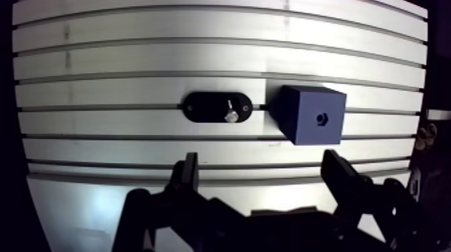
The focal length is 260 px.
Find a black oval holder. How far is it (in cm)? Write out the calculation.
Location: (201, 107)
Endpoints: (180, 106), (253, 106)
Size in pixels = 253 - 180 = 73 px
Physical size: about 10.8 cm
Distance from the camera = focal length * physical size / size in pixels = 260 * 10.8 / 73 = 38.5 cm
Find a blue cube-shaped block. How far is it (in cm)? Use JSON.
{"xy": [303, 127], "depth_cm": 33.5}
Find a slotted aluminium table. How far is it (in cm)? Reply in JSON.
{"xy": [134, 59], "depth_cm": 36.2}
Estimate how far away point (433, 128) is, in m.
1.404
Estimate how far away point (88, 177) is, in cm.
40.9
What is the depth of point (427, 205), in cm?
174.8
